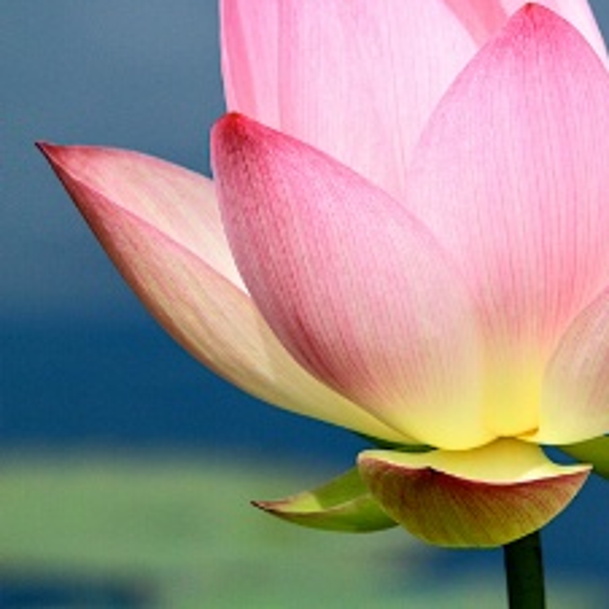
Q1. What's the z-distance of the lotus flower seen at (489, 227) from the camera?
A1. about 26.4 in

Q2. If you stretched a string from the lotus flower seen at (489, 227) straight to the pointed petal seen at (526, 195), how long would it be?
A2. about 0.5 in

